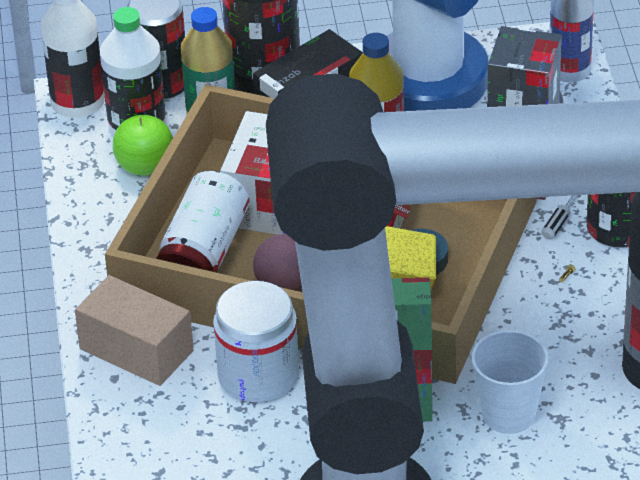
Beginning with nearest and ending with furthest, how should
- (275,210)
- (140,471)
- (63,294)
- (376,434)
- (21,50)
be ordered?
(275,210), (376,434), (140,471), (63,294), (21,50)

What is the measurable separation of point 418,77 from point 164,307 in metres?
0.488

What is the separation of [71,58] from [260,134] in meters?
0.262

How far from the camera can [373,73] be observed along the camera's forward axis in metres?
3.245

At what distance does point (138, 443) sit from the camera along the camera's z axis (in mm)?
3022

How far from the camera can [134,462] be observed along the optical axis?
3002mm

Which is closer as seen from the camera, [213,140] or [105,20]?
[213,140]

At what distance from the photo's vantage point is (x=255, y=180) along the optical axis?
3194mm

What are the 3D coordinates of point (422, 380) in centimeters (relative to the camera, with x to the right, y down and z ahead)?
(10.6, 14.6, 298.7)

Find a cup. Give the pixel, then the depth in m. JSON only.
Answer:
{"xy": [509, 379], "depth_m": 3.038}

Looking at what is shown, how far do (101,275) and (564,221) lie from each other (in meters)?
0.523

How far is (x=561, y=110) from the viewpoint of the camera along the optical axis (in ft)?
8.568

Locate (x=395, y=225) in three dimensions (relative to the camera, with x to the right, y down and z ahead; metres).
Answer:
(0.084, -0.016, 3.214)

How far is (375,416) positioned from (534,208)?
23.22 inches

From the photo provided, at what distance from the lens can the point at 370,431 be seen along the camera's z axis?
2761 millimetres

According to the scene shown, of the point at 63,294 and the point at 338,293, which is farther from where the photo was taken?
the point at 63,294

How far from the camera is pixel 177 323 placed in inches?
120.56

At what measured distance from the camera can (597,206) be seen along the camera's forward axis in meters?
3.183

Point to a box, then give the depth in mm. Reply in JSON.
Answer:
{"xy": [134, 330], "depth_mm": 3056}
